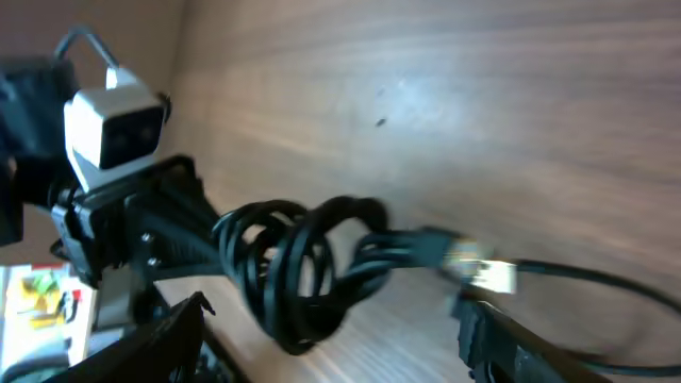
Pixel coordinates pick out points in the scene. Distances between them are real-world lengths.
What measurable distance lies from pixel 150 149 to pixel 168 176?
0.071 ft

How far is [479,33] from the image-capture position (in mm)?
302

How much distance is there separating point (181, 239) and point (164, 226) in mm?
14

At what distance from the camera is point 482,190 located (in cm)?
29.0

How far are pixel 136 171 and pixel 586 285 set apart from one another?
32.1 centimetres

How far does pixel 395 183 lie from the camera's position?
35.4 cm

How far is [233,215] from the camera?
19.5 cm

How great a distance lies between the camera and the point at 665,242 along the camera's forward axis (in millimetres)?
209

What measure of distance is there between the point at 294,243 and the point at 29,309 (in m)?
2.508

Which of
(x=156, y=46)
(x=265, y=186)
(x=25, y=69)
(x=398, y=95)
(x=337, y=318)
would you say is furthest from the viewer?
(x=156, y=46)

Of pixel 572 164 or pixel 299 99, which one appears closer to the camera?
pixel 572 164

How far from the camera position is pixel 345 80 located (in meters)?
0.418

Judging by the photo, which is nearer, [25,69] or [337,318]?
[337,318]

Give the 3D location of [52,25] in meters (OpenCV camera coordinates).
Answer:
(-0.582, -0.340, 0.700)

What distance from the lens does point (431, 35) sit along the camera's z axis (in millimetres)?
337

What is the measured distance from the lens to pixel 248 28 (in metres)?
0.599

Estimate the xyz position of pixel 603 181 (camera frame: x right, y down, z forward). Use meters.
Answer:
(0.182, -0.006, 0.232)
